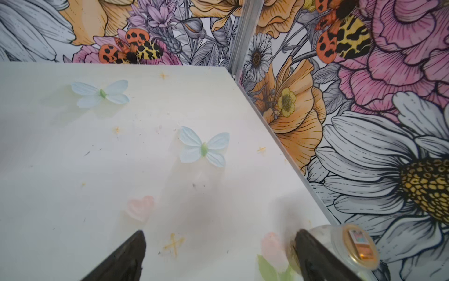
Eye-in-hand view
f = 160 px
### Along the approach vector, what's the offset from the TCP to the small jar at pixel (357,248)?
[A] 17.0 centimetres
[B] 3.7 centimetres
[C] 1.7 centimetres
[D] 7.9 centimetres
[B]

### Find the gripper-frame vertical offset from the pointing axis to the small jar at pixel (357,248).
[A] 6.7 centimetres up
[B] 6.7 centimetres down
[B]

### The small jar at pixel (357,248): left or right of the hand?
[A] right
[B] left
[A]

